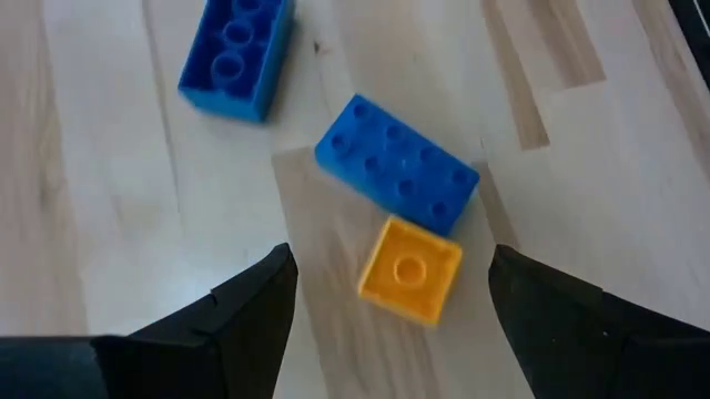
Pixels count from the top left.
Prompt: Can you tell me how I should move the hand, sideways, vertically and forward or back, to get to the wider blue brick at 383,159?
Response: left 0.0 inches, up 0.9 inches, forward 1.9 inches

Prompt: lateral offset of the square orange-yellow block from the gripper fingers?
Response: right 0.5 inches

Prompt: How far in front of the tool tip does the square orange-yellow block sit along the gripper's axis, ignoring sideways offset?
Response: 1.1 inches

